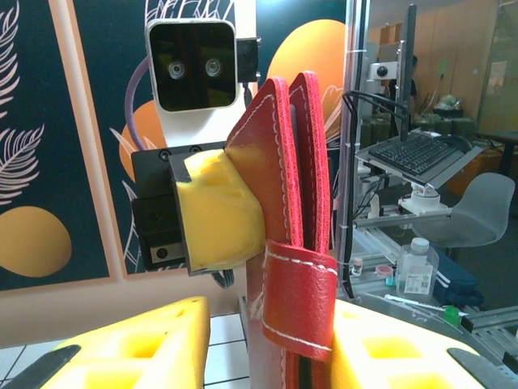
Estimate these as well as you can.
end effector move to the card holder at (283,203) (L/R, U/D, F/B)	right: 5 millimeters, up: 34 millimeters and forward: 4 millimeters
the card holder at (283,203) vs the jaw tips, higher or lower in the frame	higher
